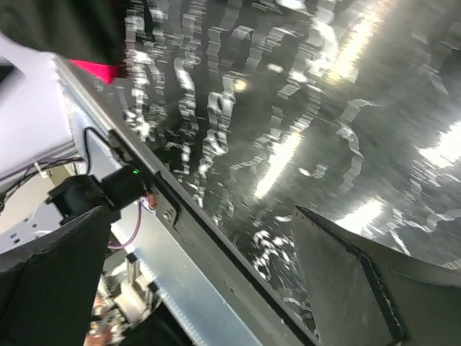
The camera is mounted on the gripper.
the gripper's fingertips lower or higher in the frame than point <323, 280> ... higher
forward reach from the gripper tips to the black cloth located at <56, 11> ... 27 centimetres
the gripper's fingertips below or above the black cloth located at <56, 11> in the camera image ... below
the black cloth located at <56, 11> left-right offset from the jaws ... left: 15 centimetres
